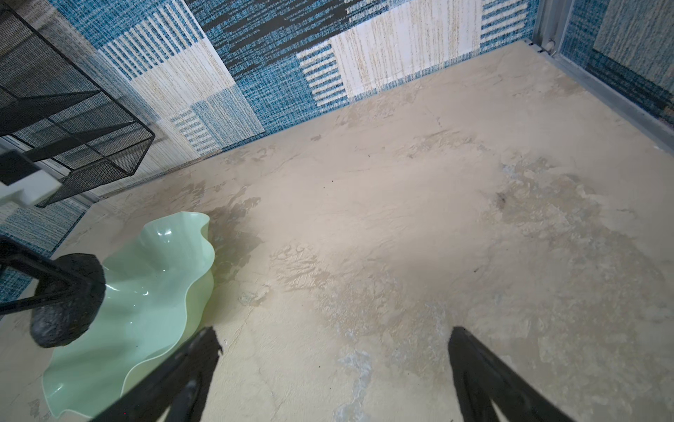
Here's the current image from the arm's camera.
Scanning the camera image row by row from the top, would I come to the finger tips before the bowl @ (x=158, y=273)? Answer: No.
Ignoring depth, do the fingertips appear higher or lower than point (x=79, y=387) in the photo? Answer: Higher.
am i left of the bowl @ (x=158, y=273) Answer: No.
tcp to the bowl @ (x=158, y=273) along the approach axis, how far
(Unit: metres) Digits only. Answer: 0.234
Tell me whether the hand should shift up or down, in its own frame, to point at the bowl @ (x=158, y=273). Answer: down
